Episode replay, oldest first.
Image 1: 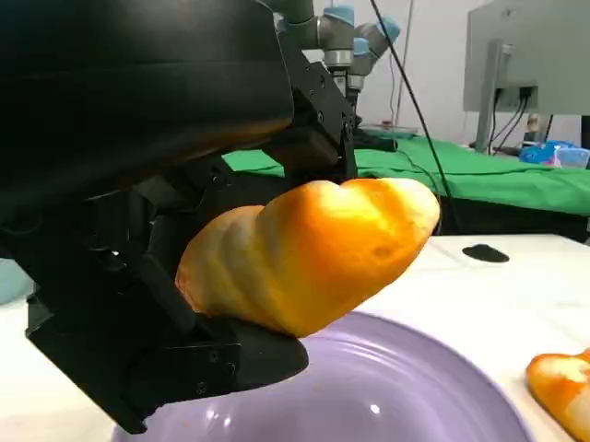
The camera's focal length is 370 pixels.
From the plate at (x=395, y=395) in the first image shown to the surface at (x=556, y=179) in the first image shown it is 0.526 metres.
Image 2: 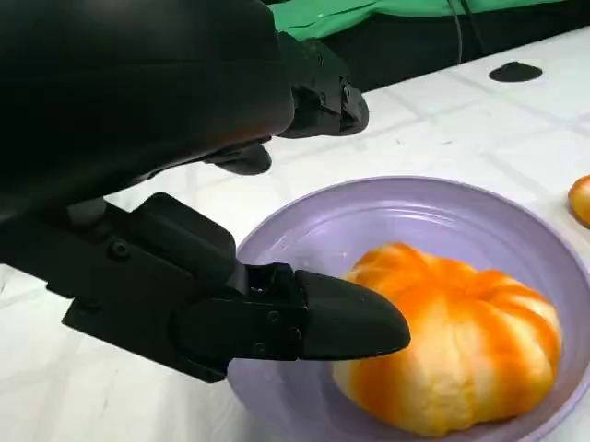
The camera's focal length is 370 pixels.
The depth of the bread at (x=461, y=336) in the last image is 0.145 metres.
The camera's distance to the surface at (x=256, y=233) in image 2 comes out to 0.259 metres.
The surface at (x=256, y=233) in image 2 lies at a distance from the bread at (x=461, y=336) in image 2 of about 0.153 metres.
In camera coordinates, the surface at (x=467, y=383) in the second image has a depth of 0.138 metres.
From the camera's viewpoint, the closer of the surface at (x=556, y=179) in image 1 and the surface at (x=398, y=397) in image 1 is the surface at (x=398, y=397) in image 1.
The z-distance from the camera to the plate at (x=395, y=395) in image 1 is 0.226 metres.
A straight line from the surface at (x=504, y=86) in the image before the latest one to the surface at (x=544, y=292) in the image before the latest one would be 0.906 metres long.
